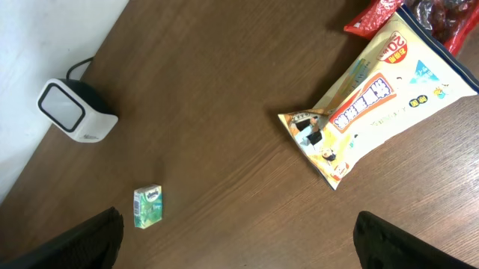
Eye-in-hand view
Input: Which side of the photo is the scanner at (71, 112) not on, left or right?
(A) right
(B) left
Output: A
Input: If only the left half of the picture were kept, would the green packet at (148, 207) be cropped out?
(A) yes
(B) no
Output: B
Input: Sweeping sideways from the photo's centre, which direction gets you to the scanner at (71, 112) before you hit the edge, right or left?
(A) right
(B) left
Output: B
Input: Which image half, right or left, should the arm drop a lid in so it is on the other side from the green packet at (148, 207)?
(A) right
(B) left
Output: A
